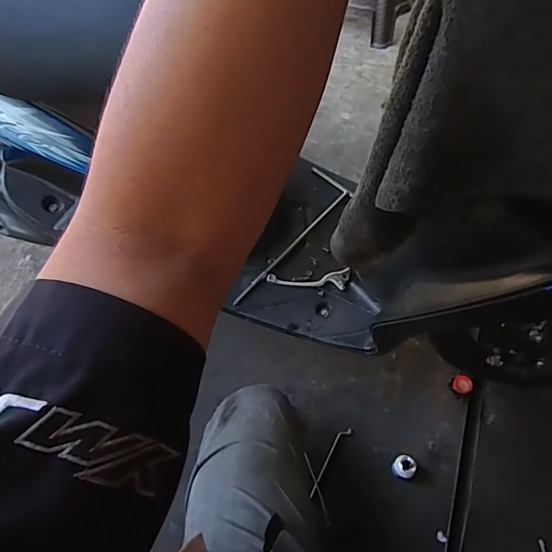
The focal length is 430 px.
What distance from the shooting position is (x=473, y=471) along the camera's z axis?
35.65 inches

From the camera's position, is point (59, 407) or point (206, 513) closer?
point (59, 407)

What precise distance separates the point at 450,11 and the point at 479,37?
0.024m

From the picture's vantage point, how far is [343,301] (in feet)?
2.773

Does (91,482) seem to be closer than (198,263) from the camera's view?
Yes

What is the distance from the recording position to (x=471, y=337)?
30.13 inches

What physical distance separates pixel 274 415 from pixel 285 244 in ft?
1.133

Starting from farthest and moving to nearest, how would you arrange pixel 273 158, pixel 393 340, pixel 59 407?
pixel 393 340 → pixel 273 158 → pixel 59 407

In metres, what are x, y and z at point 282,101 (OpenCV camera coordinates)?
(0.003, -0.077, 0.190)

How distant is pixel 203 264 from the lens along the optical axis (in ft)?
0.641

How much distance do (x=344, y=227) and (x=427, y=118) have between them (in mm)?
186

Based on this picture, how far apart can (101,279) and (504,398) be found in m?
1.020

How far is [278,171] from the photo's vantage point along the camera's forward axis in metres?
0.215

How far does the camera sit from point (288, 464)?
68.7 centimetres

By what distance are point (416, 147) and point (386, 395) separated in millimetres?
763

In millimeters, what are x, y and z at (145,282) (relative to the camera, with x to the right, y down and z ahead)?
(-54, 3, 176)

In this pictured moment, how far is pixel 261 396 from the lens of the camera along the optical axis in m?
0.789

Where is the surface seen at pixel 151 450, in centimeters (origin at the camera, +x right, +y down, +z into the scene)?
(-5.0, 7.0, 17.2)

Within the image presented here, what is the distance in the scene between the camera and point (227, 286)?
0.725ft

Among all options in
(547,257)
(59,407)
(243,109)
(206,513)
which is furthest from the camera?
(206,513)

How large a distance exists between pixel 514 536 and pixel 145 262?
1014 mm

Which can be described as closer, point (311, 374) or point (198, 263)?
point (198, 263)

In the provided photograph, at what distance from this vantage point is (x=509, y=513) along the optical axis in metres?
0.880
